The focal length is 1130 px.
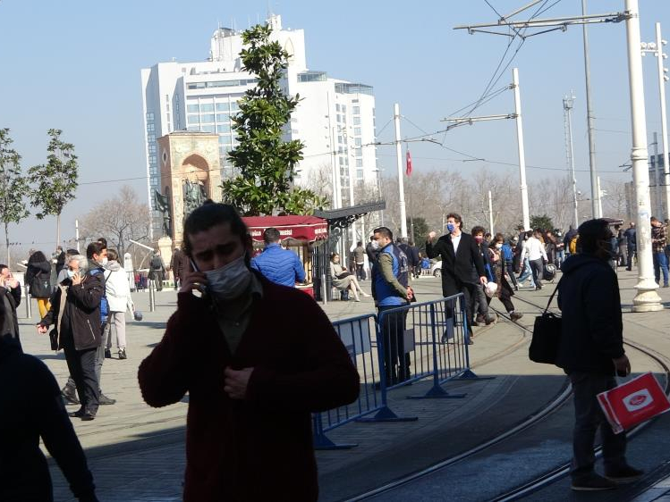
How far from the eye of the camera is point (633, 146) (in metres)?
20.7

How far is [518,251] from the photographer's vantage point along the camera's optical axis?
120ft

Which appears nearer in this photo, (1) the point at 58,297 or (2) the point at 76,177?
(1) the point at 58,297

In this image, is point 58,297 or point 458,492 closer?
point 458,492

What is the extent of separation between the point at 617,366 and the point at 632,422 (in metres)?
0.36

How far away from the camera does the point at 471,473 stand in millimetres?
8081

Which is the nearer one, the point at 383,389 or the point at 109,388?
the point at 383,389

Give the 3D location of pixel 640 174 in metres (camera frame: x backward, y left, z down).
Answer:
(-20.69, -5.57, -1.39)

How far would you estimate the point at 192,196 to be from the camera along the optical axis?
5220cm

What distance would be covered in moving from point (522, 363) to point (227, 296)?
11857mm

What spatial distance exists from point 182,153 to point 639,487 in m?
71.6

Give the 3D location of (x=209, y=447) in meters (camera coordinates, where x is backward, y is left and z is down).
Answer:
(-3.37, 0.37, 0.59)

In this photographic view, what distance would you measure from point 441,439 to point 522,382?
341 cm

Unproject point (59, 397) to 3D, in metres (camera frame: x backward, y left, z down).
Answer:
(-4.30, 1.06, 0.56)

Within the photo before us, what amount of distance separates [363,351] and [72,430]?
21.3ft

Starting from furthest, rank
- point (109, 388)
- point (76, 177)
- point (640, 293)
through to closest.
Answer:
point (76, 177)
point (640, 293)
point (109, 388)

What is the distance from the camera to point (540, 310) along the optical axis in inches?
904

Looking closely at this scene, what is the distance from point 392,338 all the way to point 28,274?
14.2 m

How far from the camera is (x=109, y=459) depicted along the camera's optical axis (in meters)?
9.59

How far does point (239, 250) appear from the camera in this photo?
3418 millimetres

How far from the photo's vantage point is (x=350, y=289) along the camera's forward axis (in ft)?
115

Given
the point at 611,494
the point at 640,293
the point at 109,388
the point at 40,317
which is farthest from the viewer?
the point at 40,317

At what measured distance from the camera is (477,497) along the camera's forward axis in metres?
7.35
